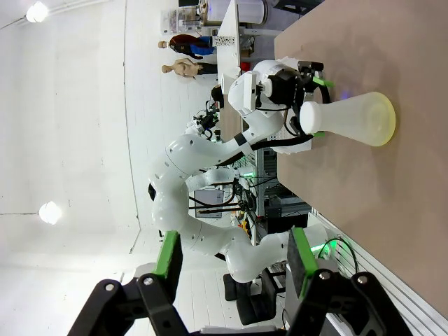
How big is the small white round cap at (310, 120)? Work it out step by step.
Real span ≈ 5.1 cm
Endpoints: (310, 101), (310, 133)
Span in pixels = 133 - 101 = 32 px
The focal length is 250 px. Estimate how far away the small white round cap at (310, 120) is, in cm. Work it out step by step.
Depth = focal length × real span / span in pixels = 250 × 5.1 / 32 = 39.8 cm
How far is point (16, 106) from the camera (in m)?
3.673
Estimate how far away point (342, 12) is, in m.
0.471
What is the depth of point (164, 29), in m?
3.972
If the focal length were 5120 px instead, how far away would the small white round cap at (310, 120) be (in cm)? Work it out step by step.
Depth = focal length × real span / span in pixels = 5120 × 5.1 / 32 = 816.0 cm
